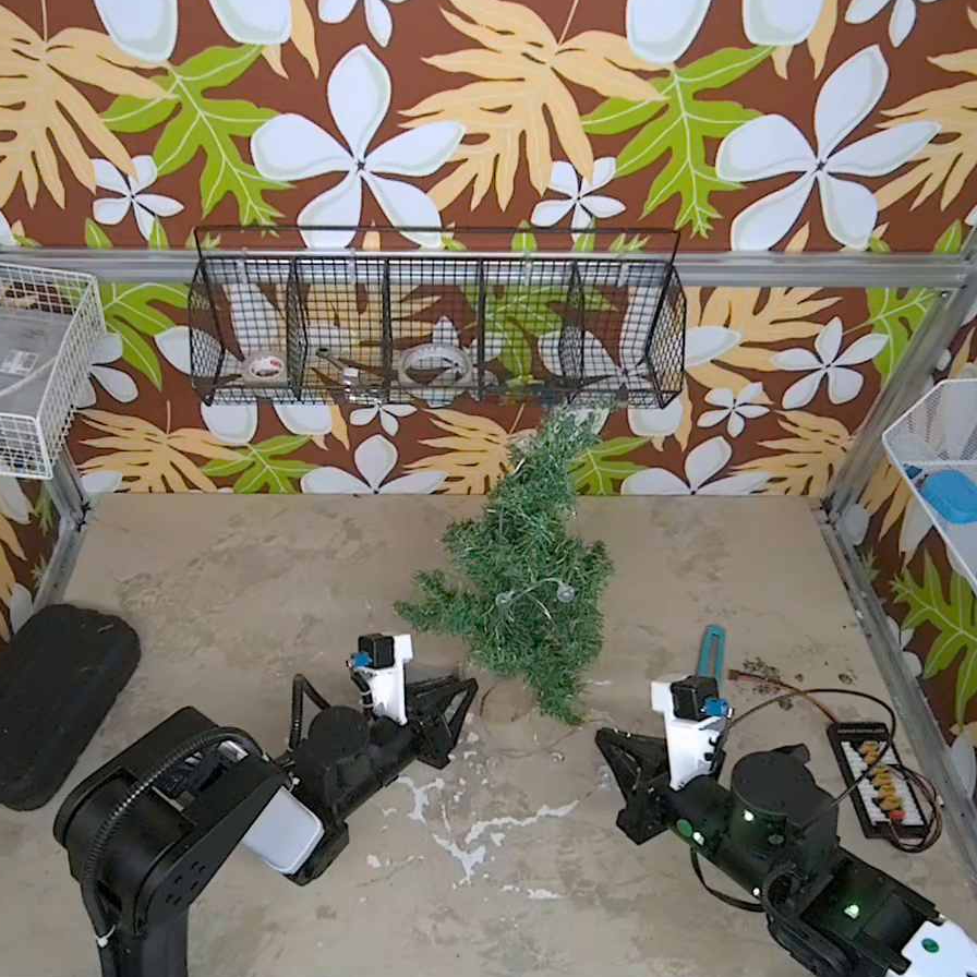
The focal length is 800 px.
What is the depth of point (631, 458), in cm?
120.5
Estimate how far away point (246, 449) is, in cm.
120.4
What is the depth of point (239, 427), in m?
1.174
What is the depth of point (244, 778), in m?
0.542
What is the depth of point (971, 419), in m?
0.980
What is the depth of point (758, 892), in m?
0.617
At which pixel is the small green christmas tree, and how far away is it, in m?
(521, 598), 0.784 m
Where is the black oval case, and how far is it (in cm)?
(24, 727), 91.1 cm
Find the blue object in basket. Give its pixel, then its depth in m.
(953, 493), 0.881 m
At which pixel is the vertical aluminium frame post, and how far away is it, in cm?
(959, 300), 97.7 cm
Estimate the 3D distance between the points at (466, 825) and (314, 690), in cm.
25.1
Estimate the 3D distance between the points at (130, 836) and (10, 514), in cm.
75.0
